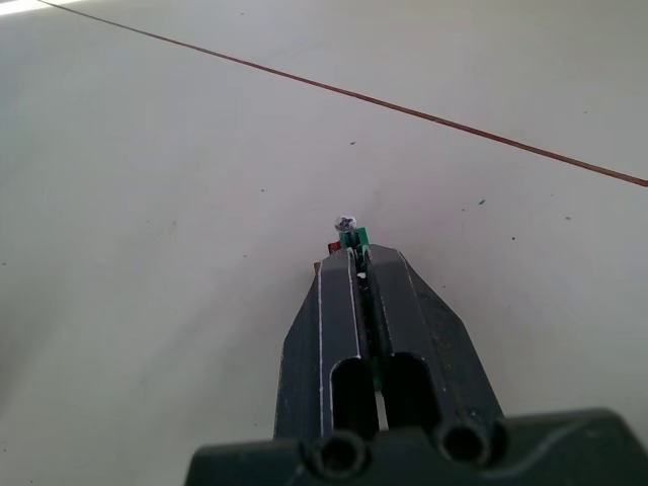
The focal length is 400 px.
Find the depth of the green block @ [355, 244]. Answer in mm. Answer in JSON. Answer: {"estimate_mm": 102}
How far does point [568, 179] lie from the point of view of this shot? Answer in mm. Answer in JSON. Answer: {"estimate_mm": 137}
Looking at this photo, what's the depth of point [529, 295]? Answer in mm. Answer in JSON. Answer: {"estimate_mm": 109}
